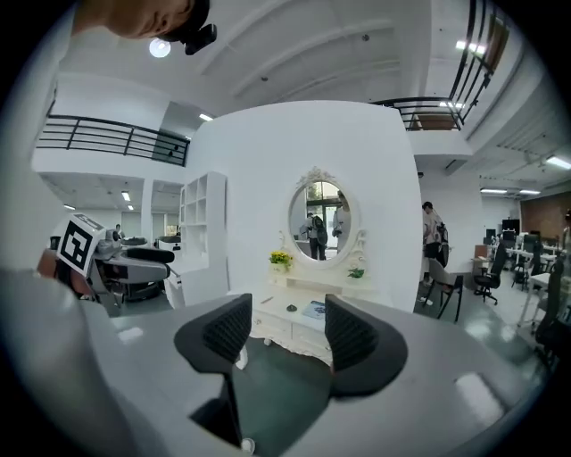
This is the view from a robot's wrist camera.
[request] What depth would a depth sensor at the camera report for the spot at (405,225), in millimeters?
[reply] About 649 mm
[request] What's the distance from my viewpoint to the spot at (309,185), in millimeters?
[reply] About 958 mm
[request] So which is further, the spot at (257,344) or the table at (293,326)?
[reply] The spot at (257,344)
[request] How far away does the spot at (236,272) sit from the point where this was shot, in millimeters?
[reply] About 1528 mm
